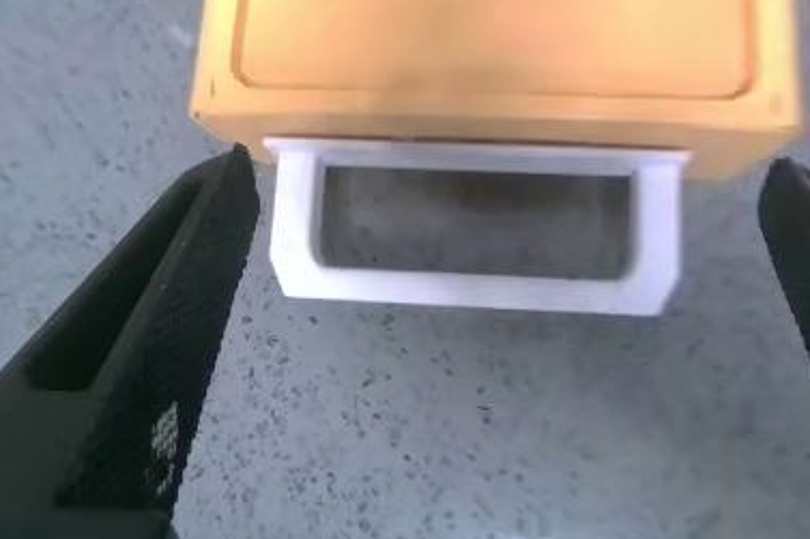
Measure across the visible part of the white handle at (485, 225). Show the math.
Physical size ≈ 14.4 cm
Edges: (274, 216), (680, 234)
Size in pixels = √((680 - 274)² + (234 - 216)²) = 406 px
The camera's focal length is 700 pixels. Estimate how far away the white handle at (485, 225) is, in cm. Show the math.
Depth = focal length · physical size / size in pixels = 700 · 14.4 / 406 = 24.8 cm
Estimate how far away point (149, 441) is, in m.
0.082
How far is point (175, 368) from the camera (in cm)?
9.0
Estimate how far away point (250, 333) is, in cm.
28.9
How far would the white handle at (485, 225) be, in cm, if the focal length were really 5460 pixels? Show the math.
Depth = focal length · physical size / size in pixels = 5460 · 14.4 / 406 = 193.7 cm
